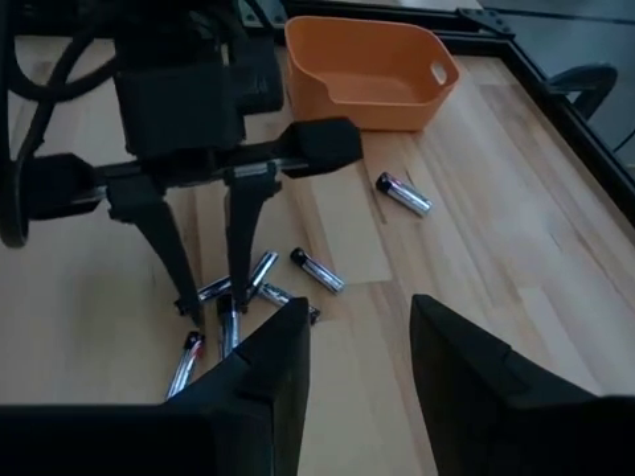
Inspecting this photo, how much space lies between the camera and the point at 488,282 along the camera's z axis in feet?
1.085

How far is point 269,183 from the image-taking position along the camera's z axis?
23.2 centimetres

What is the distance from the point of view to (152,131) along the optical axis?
181 mm

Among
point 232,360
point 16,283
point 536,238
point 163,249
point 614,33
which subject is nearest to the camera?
point 232,360

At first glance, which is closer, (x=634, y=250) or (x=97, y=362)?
(x=97, y=362)

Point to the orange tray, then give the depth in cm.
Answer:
(369, 65), 45.9 cm

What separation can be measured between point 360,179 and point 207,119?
0.677 ft

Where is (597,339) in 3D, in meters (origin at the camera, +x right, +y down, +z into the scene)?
(0.205, 0.074, 0.319)

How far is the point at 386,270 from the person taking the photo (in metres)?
0.320

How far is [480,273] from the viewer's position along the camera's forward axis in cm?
33.5

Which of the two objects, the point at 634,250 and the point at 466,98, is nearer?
the point at 634,250

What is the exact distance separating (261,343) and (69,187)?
0.170 meters

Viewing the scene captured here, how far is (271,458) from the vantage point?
0.061 metres

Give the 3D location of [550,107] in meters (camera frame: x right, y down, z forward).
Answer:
(0.260, -0.146, 0.486)

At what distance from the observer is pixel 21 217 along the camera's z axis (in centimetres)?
19.5

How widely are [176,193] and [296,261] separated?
0.353 feet

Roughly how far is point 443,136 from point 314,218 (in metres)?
0.181

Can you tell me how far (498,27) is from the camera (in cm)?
56.0
